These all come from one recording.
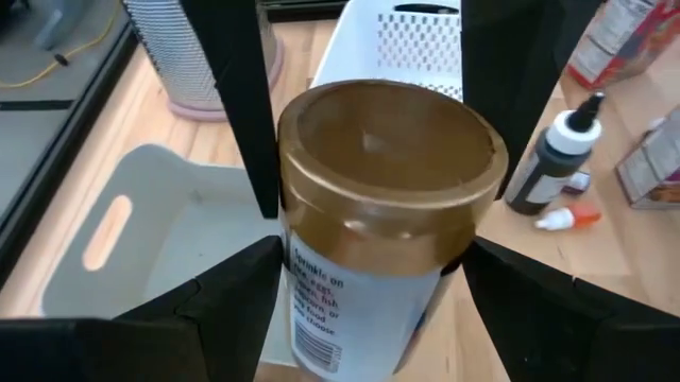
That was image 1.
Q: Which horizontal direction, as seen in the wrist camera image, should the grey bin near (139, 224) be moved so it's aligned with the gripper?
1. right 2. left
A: 1.
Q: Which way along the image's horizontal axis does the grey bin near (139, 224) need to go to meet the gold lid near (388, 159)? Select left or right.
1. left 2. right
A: 2.
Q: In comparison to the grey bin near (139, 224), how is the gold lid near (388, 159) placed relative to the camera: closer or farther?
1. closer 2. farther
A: 1.
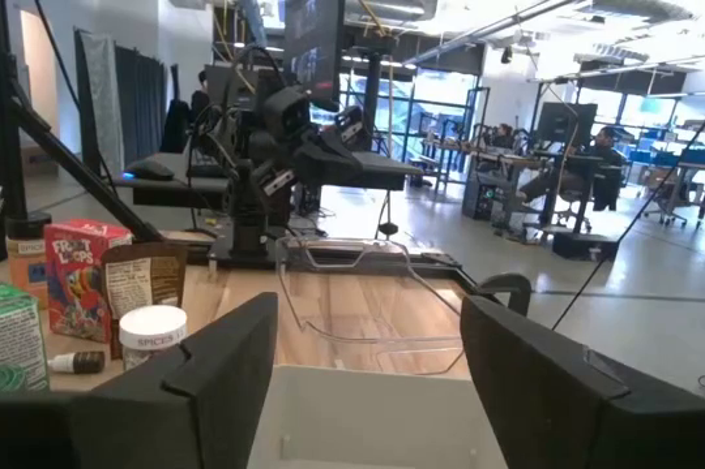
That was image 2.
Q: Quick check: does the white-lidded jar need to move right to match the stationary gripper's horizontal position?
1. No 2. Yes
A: 2.
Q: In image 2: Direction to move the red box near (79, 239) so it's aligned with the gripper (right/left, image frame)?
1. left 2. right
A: 2.
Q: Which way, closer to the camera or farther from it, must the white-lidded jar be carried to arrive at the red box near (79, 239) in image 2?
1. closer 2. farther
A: 2.
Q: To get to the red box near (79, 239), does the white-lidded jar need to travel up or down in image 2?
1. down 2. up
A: 2.
